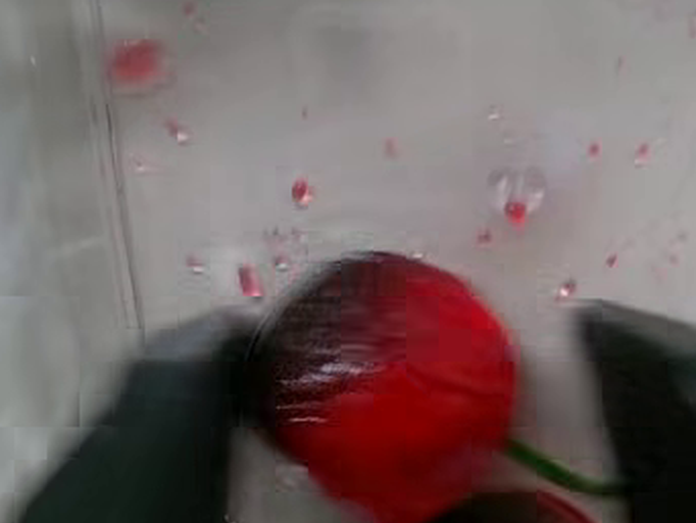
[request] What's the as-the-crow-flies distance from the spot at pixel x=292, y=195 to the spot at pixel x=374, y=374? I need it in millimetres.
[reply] 26 mm
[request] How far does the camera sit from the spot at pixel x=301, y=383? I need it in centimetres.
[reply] 9.6 cm
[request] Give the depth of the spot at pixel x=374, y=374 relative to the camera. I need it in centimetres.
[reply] 9.5 cm
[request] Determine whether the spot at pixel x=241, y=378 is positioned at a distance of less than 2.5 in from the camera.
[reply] Nope
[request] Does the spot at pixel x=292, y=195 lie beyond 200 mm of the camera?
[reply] Nope
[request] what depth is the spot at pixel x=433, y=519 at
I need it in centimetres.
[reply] 9.6 cm
